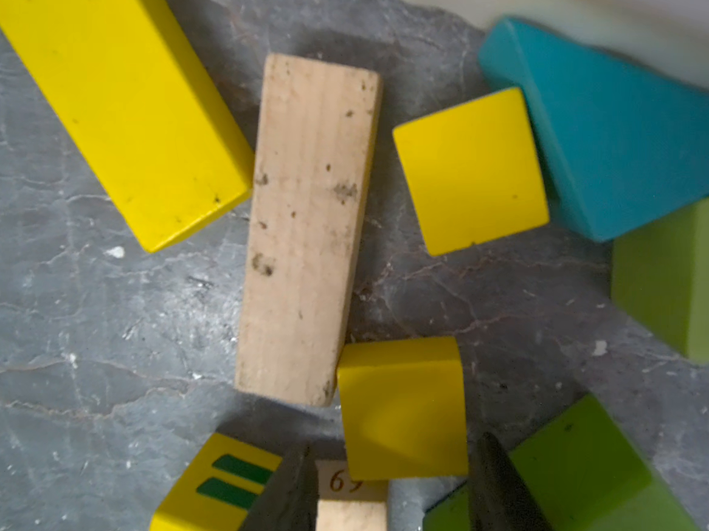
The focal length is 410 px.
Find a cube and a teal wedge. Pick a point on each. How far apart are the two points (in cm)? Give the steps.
Cube: pixel (472, 172), depth ≈ 7.8 cm
Teal wedge: pixel (630, 140), depth ≈ 7.1 cm
Difference in the image plane ≈ 2.6 cm
Depth difference = 7.8 - 7.1 = 0.7 cm
Total distance = √(difference in the image plane² + depth difference²) = √(2.6² + 0.7²) = 2.7 cm
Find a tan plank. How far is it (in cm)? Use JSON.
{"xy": [307, 228], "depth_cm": 9.4}
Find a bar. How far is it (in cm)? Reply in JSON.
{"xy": [117, 84], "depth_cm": 8.9}
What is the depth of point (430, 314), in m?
0.111
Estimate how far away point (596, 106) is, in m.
0.070
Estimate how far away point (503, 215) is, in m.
0.079
